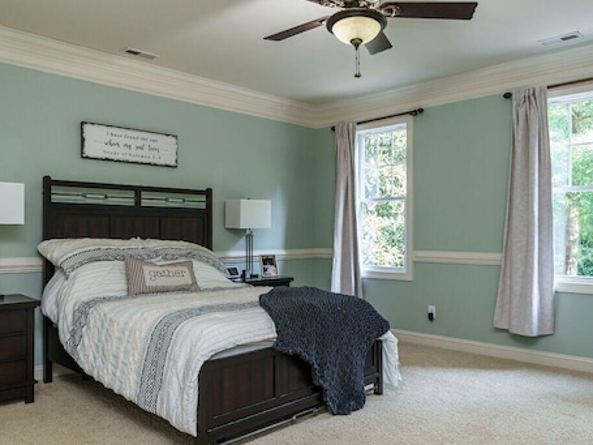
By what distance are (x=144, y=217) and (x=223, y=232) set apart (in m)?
0.95

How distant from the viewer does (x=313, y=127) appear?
642cm

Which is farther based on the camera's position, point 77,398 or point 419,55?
point 419,55

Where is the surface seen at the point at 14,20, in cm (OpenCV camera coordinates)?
(-201, -144, 381)

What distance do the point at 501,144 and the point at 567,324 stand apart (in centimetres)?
170

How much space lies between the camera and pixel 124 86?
4.71m

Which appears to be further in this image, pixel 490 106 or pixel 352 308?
pixel 490 106

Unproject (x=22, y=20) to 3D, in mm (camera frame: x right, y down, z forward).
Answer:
(-1954, -1442, 3806)

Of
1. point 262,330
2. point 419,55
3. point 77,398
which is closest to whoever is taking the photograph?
point 262,330

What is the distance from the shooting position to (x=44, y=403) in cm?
350

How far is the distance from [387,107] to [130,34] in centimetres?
280

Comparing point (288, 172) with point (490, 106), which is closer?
point (490, 106)

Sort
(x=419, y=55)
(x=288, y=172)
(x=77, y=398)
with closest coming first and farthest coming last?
1. (x=77, y=398)
2. (x=419, y=55)
3. (x=288, y=172)

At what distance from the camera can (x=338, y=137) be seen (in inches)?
238

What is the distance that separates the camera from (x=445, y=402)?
344 centimetres

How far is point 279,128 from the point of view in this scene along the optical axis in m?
6.02

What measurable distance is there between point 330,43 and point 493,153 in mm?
1865

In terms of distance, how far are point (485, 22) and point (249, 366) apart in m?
2.92

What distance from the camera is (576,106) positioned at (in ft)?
14.4

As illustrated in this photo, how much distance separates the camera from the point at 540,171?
4.42 m

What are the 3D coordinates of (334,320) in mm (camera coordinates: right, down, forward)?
(235, 605, 3186)

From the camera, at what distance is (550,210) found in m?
4.33

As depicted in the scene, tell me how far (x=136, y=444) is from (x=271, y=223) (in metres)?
3.34
